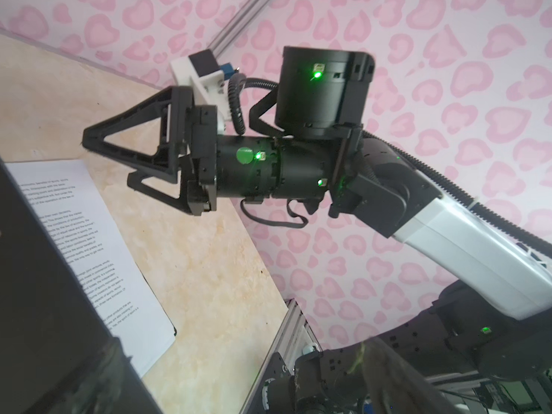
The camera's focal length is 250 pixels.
The camera sees the spot at (147, 354) at a depth of 326 mm.
The scene depth at the spot at (325, 54) is 187 mm.
Of the spot at (437, 227) and the spot at (319, 253), the camera is farther from the spot at (319, 253).
